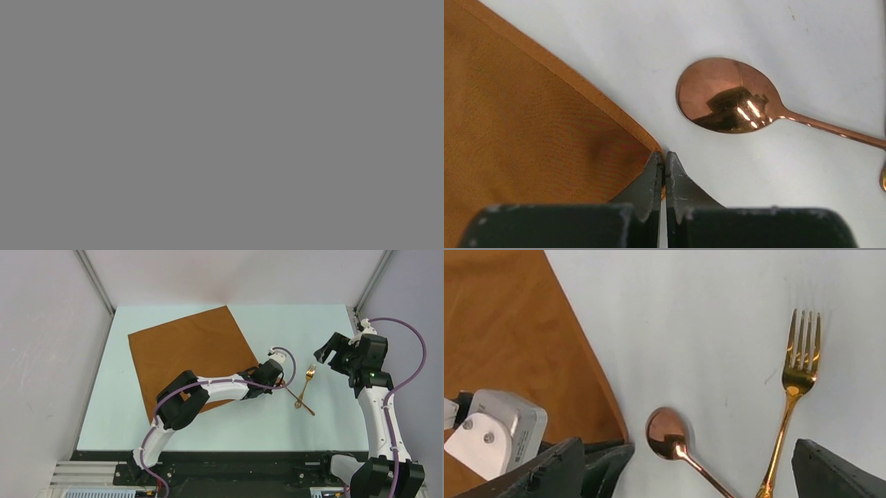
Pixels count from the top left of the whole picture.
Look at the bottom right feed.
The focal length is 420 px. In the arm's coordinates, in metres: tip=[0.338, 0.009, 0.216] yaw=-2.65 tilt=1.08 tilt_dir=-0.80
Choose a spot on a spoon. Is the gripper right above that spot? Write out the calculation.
Spoon: at (665, 432)
Where the gripper would land: (806, 446)
Offset right in the picture ≈ -0.123 m
Offset up in the picture ≈ 0.014 m
Picture right, in the arm's axes = (cos(yaw), sin(yaw)) = (cos(-2.65), sin(-2.65)) = (-0.882, -0.472)
Picture up, in the arm's axes = (-sin(yaw), cos(yaw)) = (0.472, -0.882)
Move = offset right · picture right + offset up · picture up = -0.123 · (-0.882, -0.472) + 0.014 · (0.472, -0.882) = (0.115, 0.046) m
New position = tip + move = (0.338, 0.009) + (0.115, 0.046) = (0.453, 0.055) m
Length of the move = √(0.115² + 0.046²) = 0.124 m
Lined up (within 0.02 m)? 0.124 ≥ 0.02, so no
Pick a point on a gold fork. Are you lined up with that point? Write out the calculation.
Gold fork: at (788, 406)
Where the gripper would land: (806, 446)
Offset right in the picture ≈ -0.012 m
Offset up in the picture ≈ 0.033 m
Picture right, in the arm's axes = (cos(yaw), sin(yaw)) = (cos(-2.65), sin(-2.65)) = (-0.882, -0.472)
Picture up, in the arm's axes = (-sin(yaw), cos(yaw)) = (0.472, -0.882)
Move = offset right · picture right + offset up · picture up = -0.012 · (-0.882, -0.472) + 0.033 · (0.472, -0.882) = (0.026, -0.023) m
New position = tip + move = (0.338, 0.009) + (0.026, -0.023) = (0.364, -0.014) m
Length of the move = √(0.026² + (-0.023)²) = 0.035 m
Lined up (within 0.02 m)? 0.035 ≥ 0.02, so no
